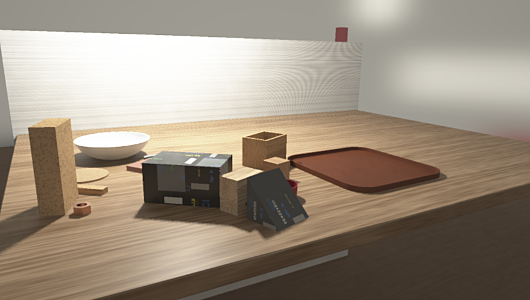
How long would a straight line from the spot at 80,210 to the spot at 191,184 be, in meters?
Around 0.180 m

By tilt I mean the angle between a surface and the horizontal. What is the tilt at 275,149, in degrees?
Around 90 deg

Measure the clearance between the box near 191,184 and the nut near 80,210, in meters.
Around 0.086 m

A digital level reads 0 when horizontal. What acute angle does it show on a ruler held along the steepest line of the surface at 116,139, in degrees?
Around 51 deg

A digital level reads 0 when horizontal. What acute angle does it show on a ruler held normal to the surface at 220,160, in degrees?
Around 90 deg

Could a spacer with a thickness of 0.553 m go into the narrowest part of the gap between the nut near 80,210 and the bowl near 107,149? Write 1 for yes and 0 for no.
0

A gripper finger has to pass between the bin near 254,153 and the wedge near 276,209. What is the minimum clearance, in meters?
Around 0.215 m

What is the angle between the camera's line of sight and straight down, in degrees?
Around 76 deg

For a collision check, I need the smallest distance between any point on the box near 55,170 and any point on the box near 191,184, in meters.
Around 0.119 m

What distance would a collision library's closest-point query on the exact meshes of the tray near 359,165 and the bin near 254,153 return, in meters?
Around 0.005 m

